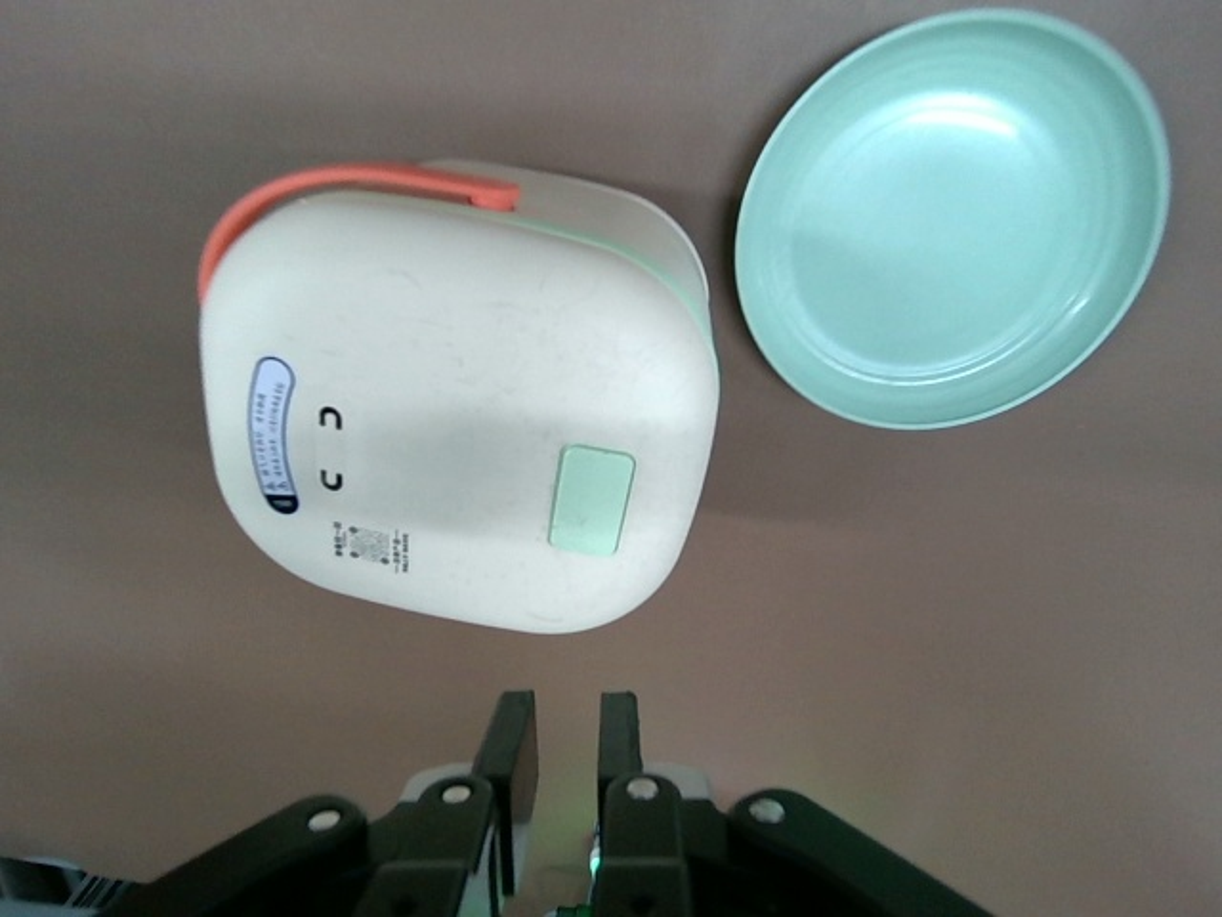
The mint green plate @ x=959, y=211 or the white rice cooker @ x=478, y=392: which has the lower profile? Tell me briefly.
The mint green plate is less tall.
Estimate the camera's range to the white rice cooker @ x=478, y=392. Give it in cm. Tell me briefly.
Somewhere near 24.4 centimetres.
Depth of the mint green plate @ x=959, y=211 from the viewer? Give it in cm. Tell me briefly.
The camera is 36.7 centimetres from the mint green plate @ x=959, y=211.
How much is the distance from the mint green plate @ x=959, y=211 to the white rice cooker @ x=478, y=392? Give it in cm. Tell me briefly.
Roughly 27.1 centimetres.
